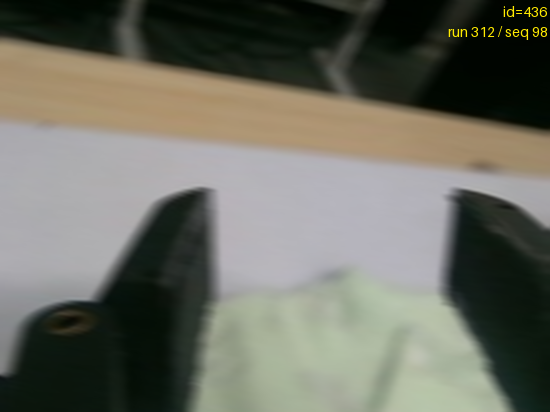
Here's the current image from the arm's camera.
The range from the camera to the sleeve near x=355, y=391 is 21.6 centimetres.
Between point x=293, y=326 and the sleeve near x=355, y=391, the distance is 3.7 centimetres.
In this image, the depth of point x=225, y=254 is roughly 23.9 centimetres.
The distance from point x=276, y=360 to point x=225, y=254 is 5.4 centimetres.
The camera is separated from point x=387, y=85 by 207.4 centimetres.
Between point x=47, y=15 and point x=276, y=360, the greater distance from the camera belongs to point x=47, y=15.
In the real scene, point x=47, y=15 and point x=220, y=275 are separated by 152.7 centimetres, point to point.
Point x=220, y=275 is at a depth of 23.0 centimetres.
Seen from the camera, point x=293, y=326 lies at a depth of 22.6 centimetres.
